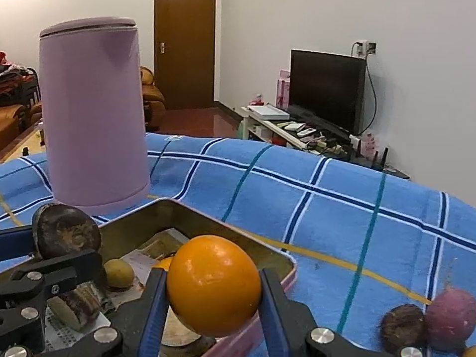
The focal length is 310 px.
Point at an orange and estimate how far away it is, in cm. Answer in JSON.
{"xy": [213, 292], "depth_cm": 9.9}
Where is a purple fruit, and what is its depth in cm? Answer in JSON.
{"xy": [451, 318], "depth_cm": 15.9}
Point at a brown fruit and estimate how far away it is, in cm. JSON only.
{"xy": [403, 328], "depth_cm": 17.6}
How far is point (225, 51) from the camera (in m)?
3.867
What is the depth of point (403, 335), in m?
0.174
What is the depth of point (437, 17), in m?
0.938
